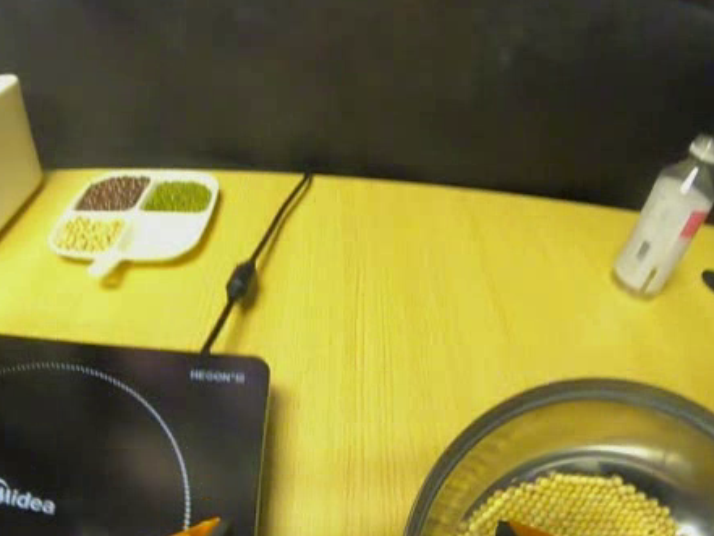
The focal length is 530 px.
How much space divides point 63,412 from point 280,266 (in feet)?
0.802

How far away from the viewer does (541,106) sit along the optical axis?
0.501 m

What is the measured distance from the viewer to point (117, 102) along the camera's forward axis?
498mm

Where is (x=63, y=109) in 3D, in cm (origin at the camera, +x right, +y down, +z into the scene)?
(-33.1, -21.3, 49.6)

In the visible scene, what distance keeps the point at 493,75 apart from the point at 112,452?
0.490 meters

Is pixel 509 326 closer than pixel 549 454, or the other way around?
pixel 549 454

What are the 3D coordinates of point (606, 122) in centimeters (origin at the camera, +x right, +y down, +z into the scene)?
(27.3, -19.0, 50.8)

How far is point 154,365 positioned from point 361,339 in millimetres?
165

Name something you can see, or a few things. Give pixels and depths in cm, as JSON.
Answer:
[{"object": "induction cooktop", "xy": [52, 501], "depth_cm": 21.0}]

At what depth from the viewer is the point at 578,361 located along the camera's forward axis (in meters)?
0.395

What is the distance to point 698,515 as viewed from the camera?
8.63 inches

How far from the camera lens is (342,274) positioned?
457 mm

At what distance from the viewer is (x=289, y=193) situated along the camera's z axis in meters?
0.552

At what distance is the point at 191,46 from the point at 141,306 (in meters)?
0.294

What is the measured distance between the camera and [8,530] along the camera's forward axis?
0.189 m

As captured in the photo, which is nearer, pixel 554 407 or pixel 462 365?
pixel 554 407

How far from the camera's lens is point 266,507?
278 mm

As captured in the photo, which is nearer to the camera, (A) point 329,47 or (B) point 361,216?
(A) point 329,47
